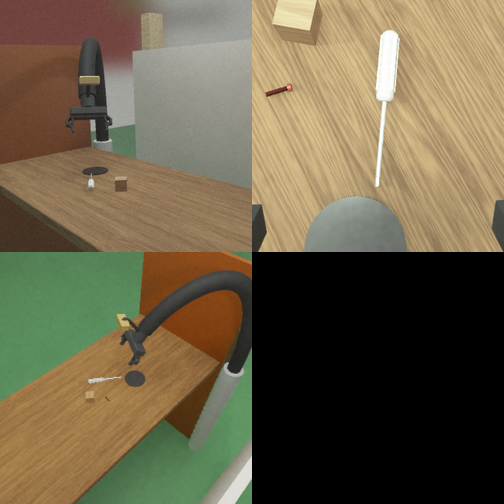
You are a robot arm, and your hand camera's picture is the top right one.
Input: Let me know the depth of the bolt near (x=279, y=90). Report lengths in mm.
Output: Looks like 301 millimeters.
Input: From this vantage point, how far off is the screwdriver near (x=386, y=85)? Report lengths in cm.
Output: Roughly 29.4 centimeters from the viewpoint.
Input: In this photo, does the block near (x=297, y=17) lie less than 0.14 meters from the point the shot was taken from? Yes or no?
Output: No
